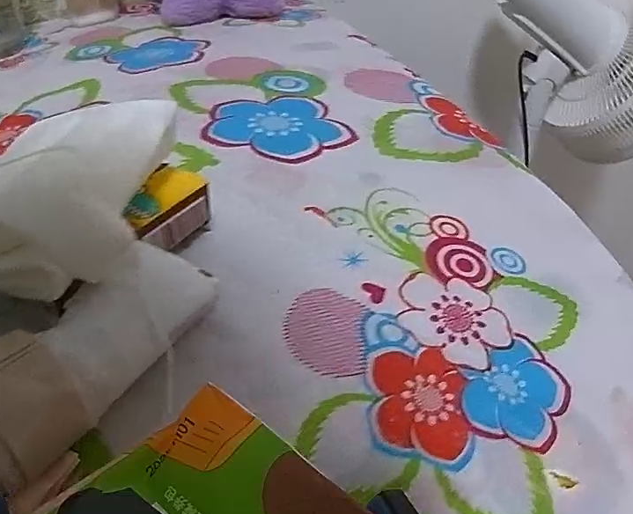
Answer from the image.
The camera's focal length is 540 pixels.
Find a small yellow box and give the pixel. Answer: (174, 205)
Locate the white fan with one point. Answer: (606, 60)
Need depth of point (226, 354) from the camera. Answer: The depth is 16.3 cm.
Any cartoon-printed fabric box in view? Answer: No
